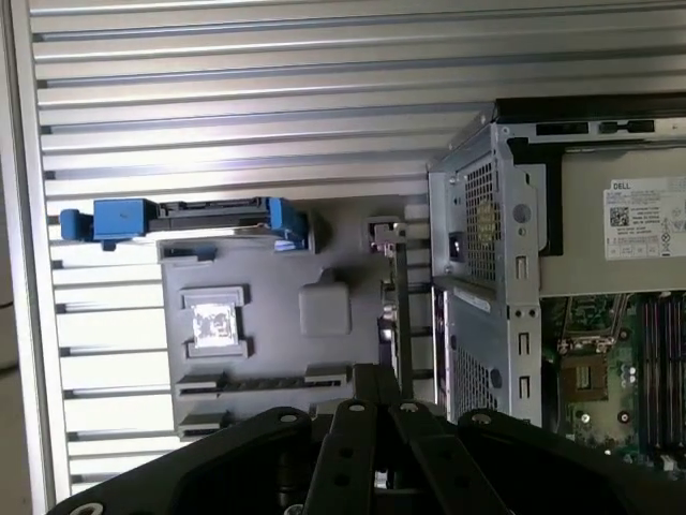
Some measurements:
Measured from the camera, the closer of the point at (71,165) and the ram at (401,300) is the ram at (401,300).
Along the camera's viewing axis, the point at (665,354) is 368 mm out.
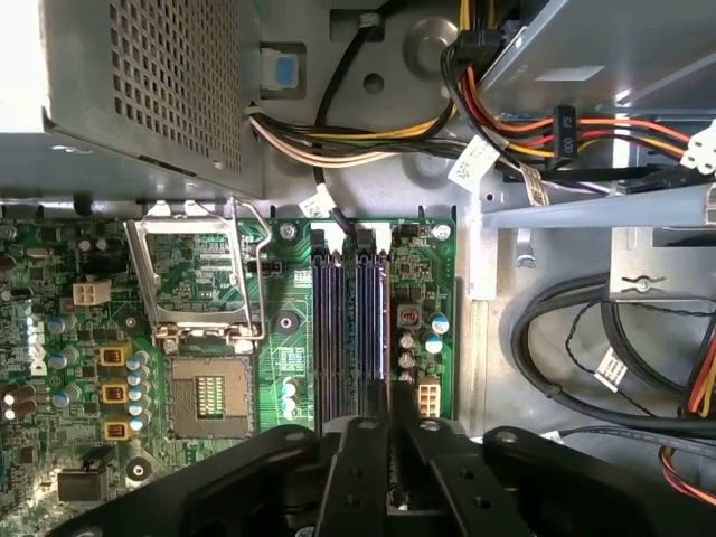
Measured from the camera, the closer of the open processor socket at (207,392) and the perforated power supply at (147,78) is the perforated power supply.
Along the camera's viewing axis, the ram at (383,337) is 200 mm out.
